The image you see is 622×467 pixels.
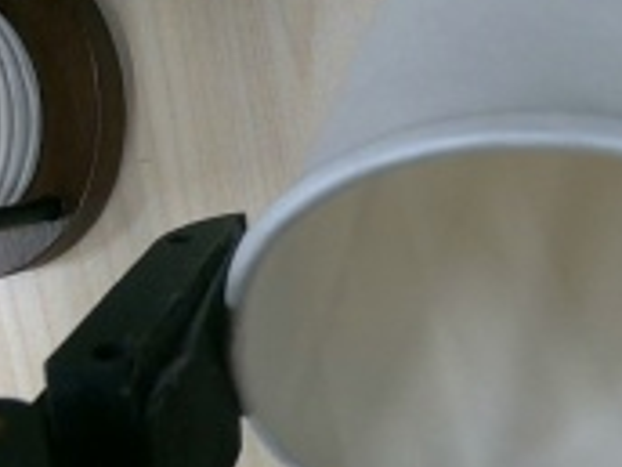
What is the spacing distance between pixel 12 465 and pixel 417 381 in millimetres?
46

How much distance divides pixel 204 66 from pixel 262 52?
0.018m

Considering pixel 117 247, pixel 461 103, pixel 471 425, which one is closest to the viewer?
pixel 461 103

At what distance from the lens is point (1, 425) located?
0.070 metres

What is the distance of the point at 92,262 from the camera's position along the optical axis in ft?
0.824

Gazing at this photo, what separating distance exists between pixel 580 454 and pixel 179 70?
0.558 feet

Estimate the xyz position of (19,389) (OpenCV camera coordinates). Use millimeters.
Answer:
(-92, 50, 273)

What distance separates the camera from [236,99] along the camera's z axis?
0.220 meters

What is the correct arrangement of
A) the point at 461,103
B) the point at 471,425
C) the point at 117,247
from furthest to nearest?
the point at 117,247, the point at 471,425, the point at 461,103

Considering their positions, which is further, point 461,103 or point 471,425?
point 471,425

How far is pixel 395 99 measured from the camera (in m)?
0.067

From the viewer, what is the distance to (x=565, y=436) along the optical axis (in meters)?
0.089

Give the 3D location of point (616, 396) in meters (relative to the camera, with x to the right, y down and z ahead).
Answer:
(0.036, 0.019, 0.089)

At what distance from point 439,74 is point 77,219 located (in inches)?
7.50

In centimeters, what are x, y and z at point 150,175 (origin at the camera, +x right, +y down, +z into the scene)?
(-4.5, -1.7, 23.7)

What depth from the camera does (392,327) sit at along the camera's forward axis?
0.312 feet

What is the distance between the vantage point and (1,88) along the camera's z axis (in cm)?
22.2

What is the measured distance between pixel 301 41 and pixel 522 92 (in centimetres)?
15.5

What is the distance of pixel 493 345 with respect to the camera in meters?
0.096

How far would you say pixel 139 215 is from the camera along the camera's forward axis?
0.241 meters

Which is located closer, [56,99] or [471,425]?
[471,425]

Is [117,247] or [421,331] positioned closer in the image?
[421,331]
